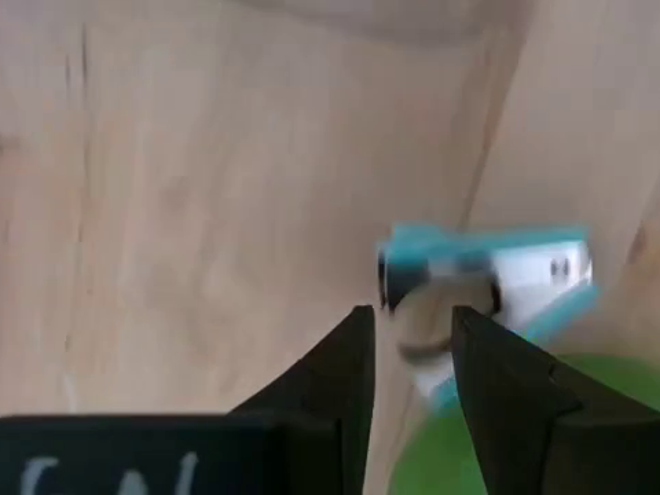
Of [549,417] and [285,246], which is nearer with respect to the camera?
[549,417]

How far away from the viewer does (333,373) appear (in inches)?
2.78

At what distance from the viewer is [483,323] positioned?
9.1 cm

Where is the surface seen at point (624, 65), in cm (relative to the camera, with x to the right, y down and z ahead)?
(7.2, -4.5, 10.1)

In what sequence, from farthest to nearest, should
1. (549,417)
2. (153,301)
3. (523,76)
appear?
(153,301) → (523,76) → (549,417)

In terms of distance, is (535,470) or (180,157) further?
(180,157)

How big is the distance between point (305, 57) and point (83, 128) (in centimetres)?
6.0

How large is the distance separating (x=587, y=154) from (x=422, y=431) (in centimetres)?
9.0

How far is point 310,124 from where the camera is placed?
11.4 cm

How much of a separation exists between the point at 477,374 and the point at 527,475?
0.073ft

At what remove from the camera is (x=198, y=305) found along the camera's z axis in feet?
0.425

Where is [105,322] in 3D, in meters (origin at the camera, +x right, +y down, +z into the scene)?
(-0.064, 0.022, 0.134)

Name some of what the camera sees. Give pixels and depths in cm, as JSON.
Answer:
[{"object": "teal stapler", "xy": [491, 281], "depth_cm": 11.3}]

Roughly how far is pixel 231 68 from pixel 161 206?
0.133 ft

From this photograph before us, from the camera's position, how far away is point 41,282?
0.133 metres

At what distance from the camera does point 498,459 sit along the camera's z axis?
2.96 inches

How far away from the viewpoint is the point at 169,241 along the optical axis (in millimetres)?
126

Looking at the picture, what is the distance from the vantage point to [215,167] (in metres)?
0.119
